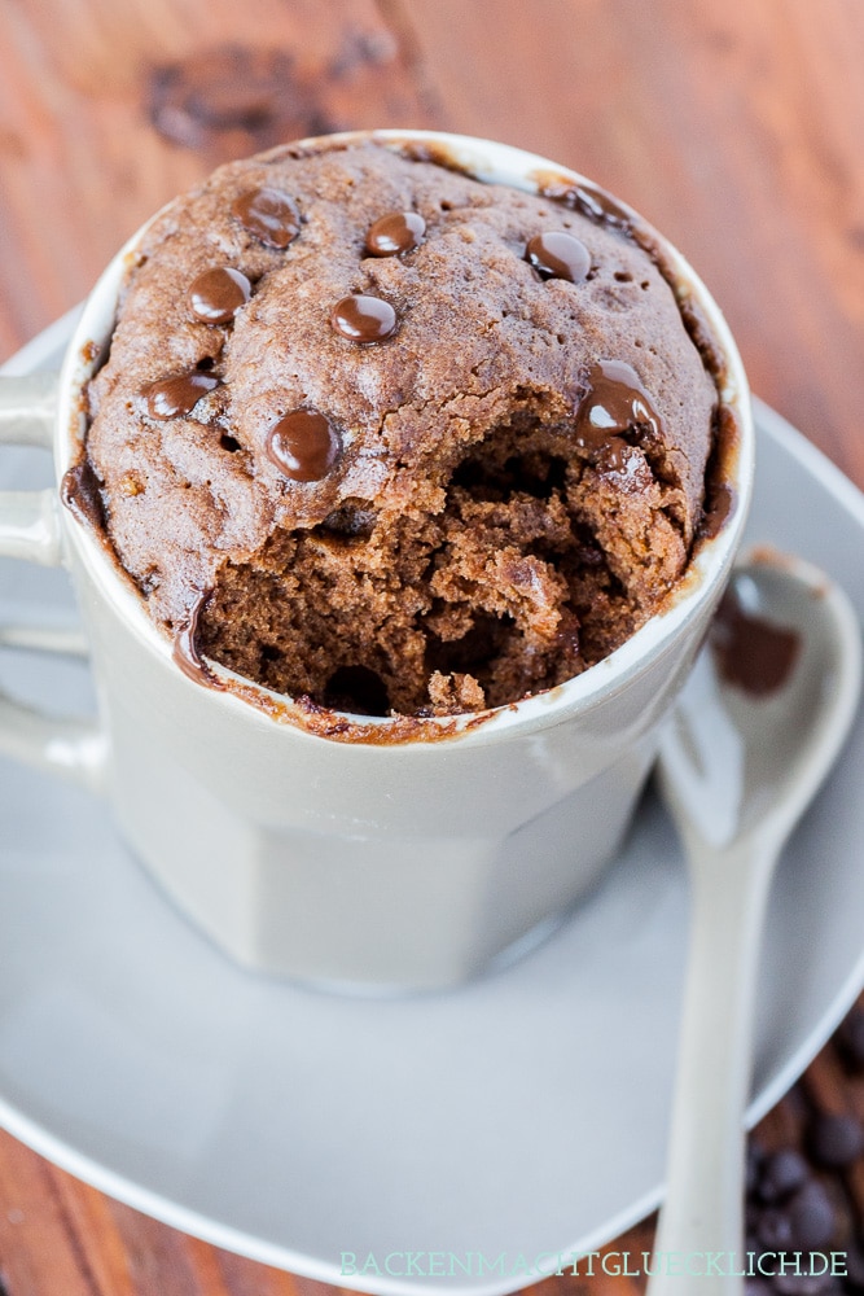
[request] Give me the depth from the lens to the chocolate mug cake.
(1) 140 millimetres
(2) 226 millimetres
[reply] (2)
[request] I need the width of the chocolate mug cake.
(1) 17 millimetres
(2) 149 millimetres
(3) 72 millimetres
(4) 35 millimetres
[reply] (3)
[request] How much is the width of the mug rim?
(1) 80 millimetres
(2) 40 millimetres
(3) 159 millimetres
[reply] (1)
